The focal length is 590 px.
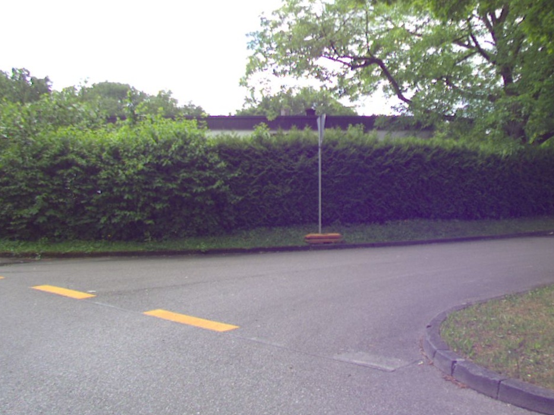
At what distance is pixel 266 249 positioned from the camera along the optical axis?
535 inches

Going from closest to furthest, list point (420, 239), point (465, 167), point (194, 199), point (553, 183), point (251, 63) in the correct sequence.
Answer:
1. point (194, 199)
2. point (420, 239)
3. point (465, 167)
4. point (553, 183)
5. point (251, 63)

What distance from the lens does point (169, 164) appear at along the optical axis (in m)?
13.6

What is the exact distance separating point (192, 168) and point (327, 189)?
3.50 m

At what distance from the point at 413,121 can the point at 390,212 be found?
20.8 feet

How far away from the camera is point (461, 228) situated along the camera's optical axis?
52.4 ft

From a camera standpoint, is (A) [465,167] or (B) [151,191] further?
(A) [465,167]

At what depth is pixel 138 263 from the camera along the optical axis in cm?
1191

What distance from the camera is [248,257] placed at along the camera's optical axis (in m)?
12.4

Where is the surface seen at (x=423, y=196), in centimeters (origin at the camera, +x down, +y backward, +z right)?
(-30, -1614, 407)

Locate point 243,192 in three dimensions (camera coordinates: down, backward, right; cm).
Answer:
(-36, -1459, -79)

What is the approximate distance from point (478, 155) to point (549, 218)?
310 centimetres

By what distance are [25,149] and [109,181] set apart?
8.12 feet

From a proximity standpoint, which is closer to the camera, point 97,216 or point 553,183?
point 97,216

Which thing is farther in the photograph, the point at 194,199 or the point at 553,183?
the point at 553,183

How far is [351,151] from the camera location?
1507 centimetres

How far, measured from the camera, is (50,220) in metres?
14.4

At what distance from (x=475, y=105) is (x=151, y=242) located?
45.3 feet

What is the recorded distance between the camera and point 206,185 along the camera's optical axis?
14124mm

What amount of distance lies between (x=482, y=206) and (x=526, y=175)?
5.69 ft

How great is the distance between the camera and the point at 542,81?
16.4 metres

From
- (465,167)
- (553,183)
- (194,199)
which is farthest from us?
(553,183)

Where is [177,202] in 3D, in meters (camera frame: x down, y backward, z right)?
(-0.14, -13.95, -2.27)
